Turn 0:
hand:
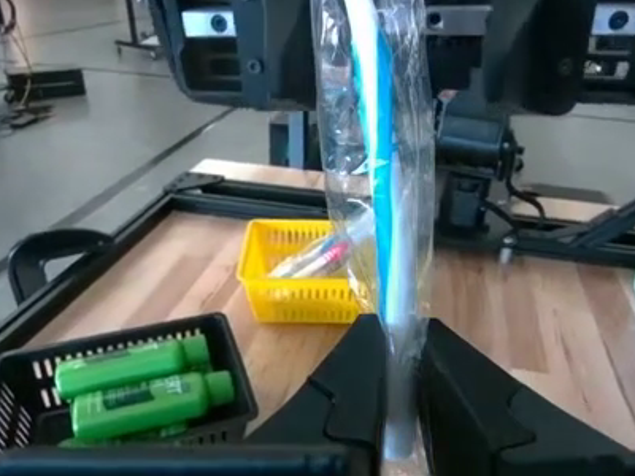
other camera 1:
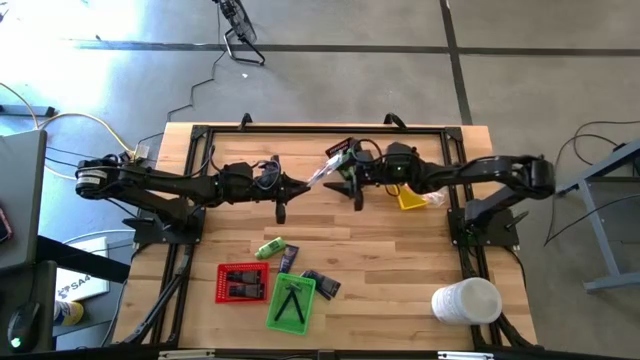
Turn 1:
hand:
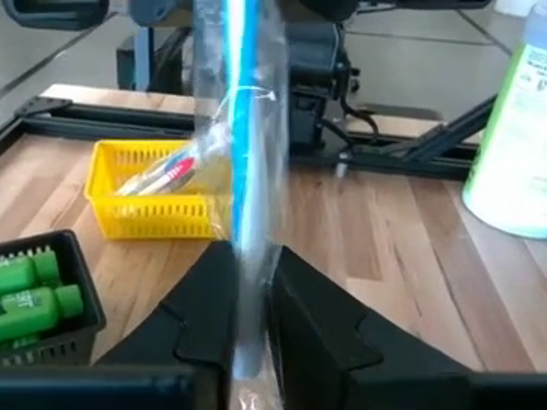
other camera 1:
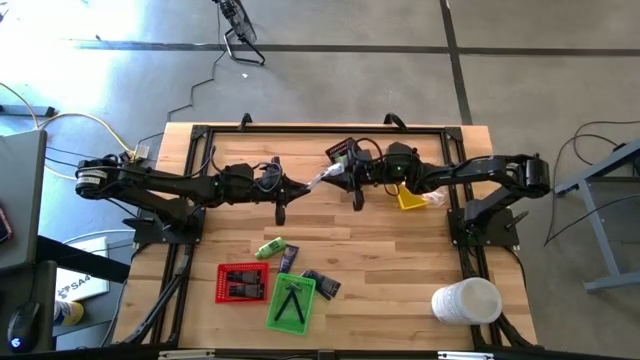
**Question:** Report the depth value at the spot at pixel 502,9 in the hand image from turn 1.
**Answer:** 568 cm

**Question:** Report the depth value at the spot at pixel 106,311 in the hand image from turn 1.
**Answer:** 38 cm

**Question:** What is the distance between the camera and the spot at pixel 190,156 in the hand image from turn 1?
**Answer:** 48 cm

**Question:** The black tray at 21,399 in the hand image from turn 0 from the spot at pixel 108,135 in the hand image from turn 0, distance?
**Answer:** 357 cm

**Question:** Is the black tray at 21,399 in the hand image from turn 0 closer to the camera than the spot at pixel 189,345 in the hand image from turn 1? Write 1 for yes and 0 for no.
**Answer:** 0

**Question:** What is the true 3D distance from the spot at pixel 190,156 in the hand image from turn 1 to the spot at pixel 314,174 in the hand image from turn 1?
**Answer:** 18 cm

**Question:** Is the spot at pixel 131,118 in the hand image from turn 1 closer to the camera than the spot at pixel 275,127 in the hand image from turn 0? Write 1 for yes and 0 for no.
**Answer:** 1

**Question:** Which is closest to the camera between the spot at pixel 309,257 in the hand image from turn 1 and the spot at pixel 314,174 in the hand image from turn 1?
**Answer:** the spot at pixel 309,257 in the hand image from turn 1

